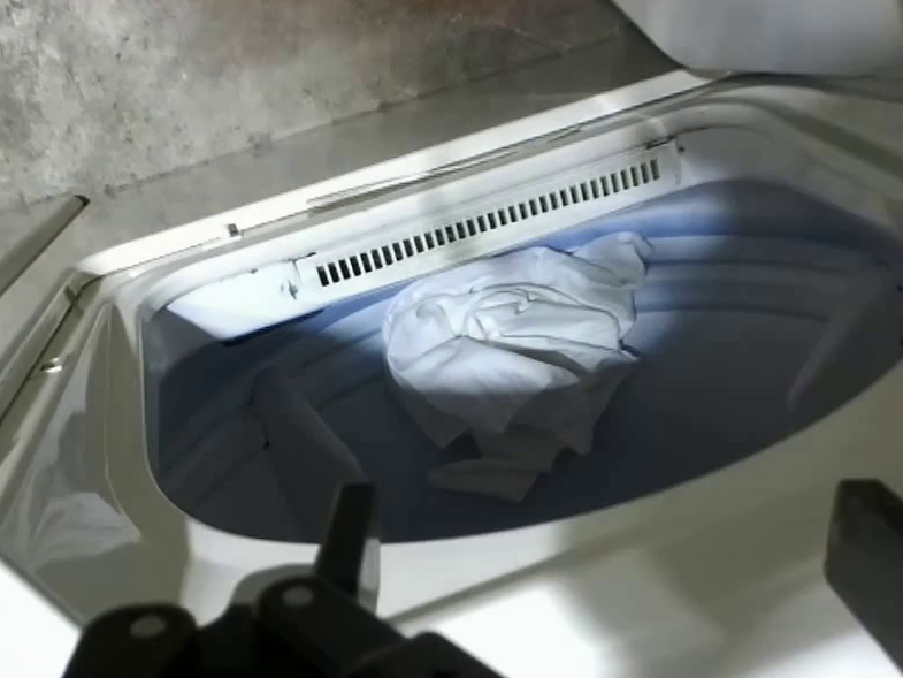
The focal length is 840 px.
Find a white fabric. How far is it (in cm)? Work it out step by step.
Pixel: (513, 341)
Edges: (403, 405), (626, 348)
Apparent size = sqrt((626 - 403)**2 + (405 - 348)**2) = 230 px
Real size ~ 22.6 cm
Distance from the camera = focal length * real size / apparent size = 840 * 22.6 / 230 = 82.5 cm
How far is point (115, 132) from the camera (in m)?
0.957
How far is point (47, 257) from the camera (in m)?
0.681
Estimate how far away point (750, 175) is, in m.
0.674
